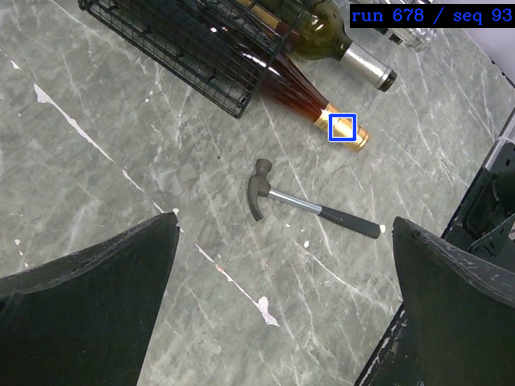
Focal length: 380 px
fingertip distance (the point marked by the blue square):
285mm
